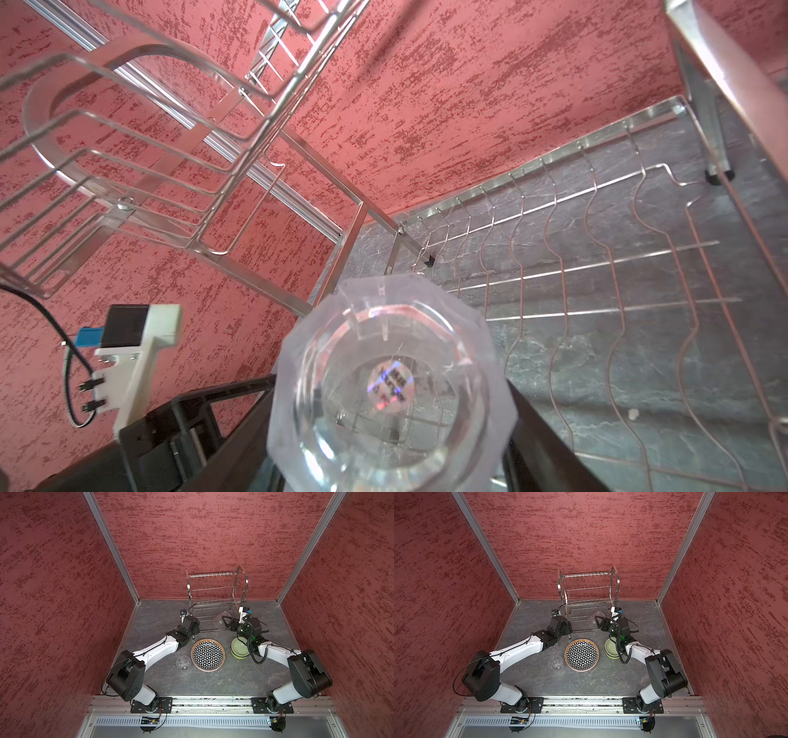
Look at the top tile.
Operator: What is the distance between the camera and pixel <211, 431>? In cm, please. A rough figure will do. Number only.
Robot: 19
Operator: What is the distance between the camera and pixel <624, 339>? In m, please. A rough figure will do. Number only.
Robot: 0.22
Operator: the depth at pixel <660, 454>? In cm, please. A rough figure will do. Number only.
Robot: 17
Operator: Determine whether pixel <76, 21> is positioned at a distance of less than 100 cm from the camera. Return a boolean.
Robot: True
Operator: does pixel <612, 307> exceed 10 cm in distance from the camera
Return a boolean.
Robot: True
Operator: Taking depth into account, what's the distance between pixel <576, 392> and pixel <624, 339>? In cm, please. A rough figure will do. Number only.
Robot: 6
